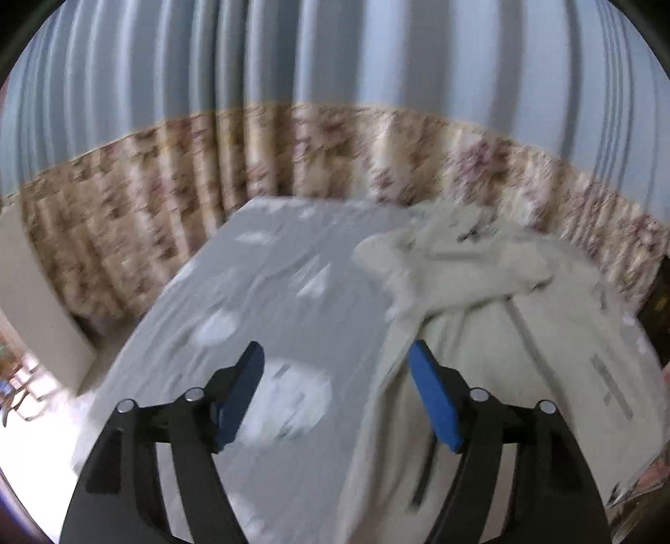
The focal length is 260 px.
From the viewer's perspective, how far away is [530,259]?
341mm

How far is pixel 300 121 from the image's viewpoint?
53.0cm

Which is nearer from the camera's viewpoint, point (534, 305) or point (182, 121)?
point (534, 305)

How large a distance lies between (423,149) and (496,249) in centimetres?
38.9

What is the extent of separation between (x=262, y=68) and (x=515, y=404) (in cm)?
76.2

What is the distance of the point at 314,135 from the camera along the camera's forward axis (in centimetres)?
56.4

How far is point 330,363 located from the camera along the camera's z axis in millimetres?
272

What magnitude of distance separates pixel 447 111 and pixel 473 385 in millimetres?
649

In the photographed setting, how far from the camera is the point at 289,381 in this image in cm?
25.0

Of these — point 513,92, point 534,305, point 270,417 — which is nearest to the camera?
point 270,417

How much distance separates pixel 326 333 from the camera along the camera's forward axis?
0.304 meters

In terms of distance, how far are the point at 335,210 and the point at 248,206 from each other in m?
0.215

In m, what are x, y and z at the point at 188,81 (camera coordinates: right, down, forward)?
(-0.393, -0.516, 0.455)

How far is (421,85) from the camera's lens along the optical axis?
470 mm

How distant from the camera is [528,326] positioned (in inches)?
12.28

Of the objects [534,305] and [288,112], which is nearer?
[534,305]

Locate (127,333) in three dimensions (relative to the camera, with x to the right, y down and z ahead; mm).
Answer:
(-1100, 312, 1003)

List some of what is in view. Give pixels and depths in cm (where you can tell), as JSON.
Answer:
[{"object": "large beige jacket", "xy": [524, 335], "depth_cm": 29.9}, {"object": "grey sheet", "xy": [272, 301], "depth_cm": 34.1}, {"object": "floral band", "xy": [335, 159]}]
